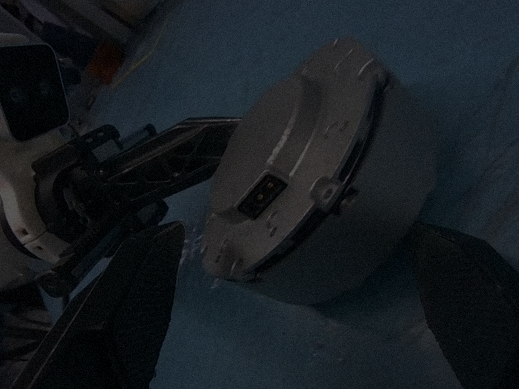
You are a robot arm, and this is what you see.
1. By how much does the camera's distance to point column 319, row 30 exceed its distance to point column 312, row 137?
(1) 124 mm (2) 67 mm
(1) 124 mm
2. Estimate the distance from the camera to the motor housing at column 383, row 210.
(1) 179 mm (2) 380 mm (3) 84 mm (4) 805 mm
(3) 84 mm
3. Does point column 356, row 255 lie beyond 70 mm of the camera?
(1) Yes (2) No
(1) Yes
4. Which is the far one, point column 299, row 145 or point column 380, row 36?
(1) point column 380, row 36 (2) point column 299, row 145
(1) point column 380, row 36
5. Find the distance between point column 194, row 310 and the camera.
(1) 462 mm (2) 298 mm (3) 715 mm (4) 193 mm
(4) 193 mm
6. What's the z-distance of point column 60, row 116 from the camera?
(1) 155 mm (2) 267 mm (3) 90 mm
(1) 155 mm
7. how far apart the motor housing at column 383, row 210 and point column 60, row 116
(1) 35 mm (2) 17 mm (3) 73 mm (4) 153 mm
(4) 153 mm
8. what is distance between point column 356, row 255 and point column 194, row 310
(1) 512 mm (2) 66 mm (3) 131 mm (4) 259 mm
(3) 131 mm
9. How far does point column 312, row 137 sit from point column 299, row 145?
4 mm
